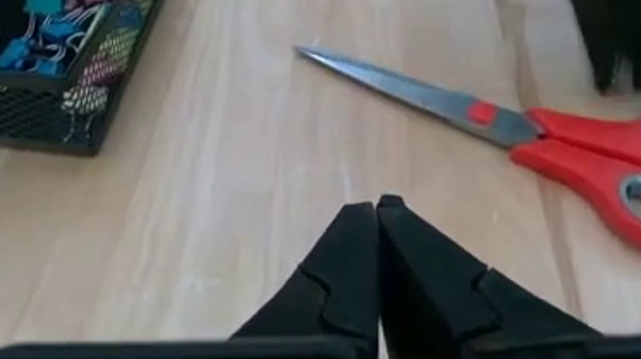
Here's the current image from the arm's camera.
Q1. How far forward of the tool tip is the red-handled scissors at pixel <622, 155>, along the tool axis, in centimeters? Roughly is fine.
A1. 9 centimeters

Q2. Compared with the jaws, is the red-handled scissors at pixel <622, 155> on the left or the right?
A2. Right

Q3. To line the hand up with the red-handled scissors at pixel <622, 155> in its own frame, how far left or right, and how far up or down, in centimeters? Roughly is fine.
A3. Right: 10 centimeters, down: 3 centimeters

